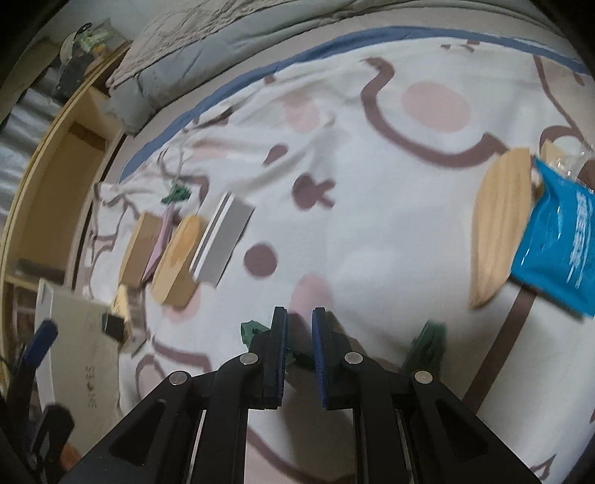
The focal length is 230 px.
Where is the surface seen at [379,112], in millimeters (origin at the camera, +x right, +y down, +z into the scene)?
(55, -99, 130)

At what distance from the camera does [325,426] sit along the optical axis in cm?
9.9

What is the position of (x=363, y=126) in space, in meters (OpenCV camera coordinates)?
(0.044, -0.089, 0.135)

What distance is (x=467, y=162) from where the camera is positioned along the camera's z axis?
99 millimetres

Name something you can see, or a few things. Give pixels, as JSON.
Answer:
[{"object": "blue packet", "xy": [554, 242]}]

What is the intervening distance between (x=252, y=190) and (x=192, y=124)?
0.517ft

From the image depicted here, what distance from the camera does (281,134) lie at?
6.45 inches

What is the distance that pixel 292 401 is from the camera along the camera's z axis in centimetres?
11.1

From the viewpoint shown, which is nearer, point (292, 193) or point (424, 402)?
point (424, 402)

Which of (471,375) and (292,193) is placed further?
(292,193)

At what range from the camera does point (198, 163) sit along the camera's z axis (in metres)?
0.210

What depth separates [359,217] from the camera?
124 mm

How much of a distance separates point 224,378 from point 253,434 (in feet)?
0.282

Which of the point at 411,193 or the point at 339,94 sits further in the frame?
the point at 339,94

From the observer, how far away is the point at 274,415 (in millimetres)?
112

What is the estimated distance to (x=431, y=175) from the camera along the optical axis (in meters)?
0.109

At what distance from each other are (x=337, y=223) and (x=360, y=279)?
0.035 meters

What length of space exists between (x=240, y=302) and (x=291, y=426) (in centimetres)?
8.6
